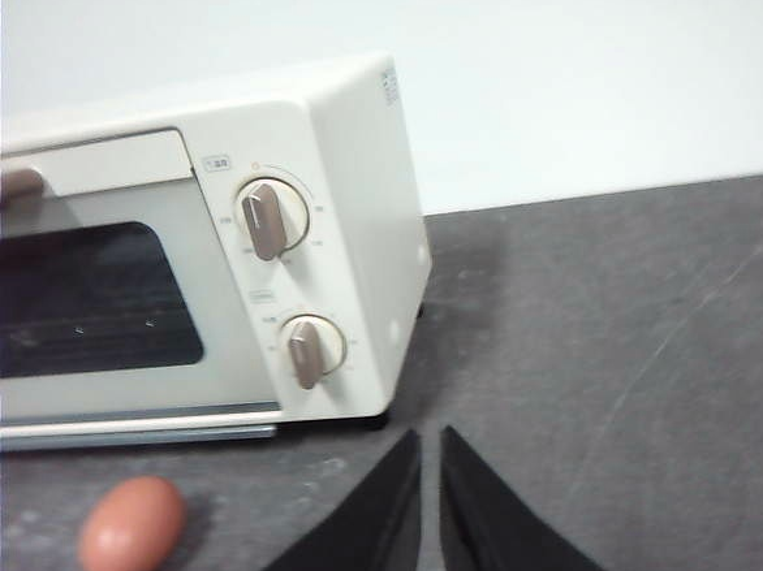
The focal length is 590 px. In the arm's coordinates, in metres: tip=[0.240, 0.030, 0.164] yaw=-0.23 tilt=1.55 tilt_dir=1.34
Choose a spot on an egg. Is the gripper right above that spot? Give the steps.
Egg: at (132, 528)
Where the gripper would land: below the image
Offset right in the image ≈ -0.169 m
Offset up in the image ≈ 0.121 m
Image right, in the arm's axes = (cos(yaw), sin(yaw)) = (cos(-0.23), sin(-0.23)) = (0.974, -0.228)
Image up, in the arm's axes = (-sin(yaw), cos(yaw)) = (0.228, 0.974)
Move = offset right * image right + offset up * image up = -0.169 * (0.974, -0.228) + 0.121 * (0.228, 0.974) = (-0.137, 0.156) m
Goal = tip + move = (0.240, 0.030) + (-0.137, 0.156) = (0.103, 0.186) m
Length of the move = sqrt((-0.137)^2 + 0.156^2) = 0.208 m
Lined up (within 0.02 m)? 0.208 >= 0.02, so no
